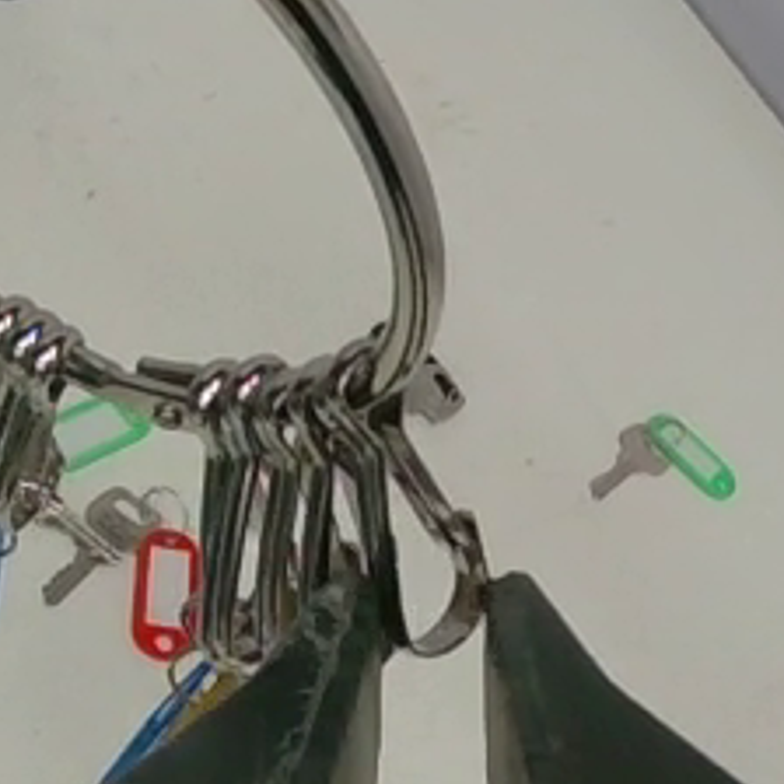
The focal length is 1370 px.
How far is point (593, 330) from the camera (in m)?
0.628
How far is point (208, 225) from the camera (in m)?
0.568
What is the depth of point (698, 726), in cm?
52.4
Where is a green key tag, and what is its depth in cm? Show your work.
Position in the image: (687, 449)
Endpoints: (653, 418), (730, 495)
Apparent size = √((730 − 653)² + (495 − 418)²) = 109 px
Physical size ≈ 4.8 cm
Distance from the camera = focal length × physical size ÷ apparent size = 1370 × 4.8 ÷ 109 = 60.3 cm
